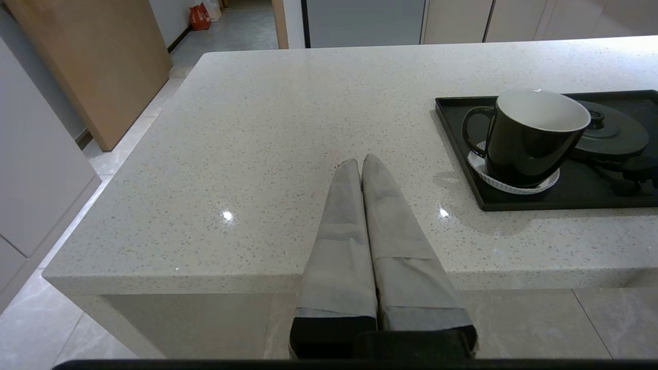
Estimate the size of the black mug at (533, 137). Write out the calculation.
Real size ≈ 10.2 cm
Opposite edges: (501, 94), (557, 168)
Size in pixels = √((557 - 501)² + (168 - 94)²) = 93 px
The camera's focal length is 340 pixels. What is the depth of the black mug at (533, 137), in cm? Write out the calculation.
Depth = focal length × real size / size in pixels = 340 × 10.2 / 93 = 37.3 cm
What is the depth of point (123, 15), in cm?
221.0
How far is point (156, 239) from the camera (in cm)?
38.0
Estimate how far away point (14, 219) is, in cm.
134.5
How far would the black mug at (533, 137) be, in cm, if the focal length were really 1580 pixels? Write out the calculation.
Depth = focal length × real size / size in pixels = 1580 × 10.2 / 93 = 173.3 cm
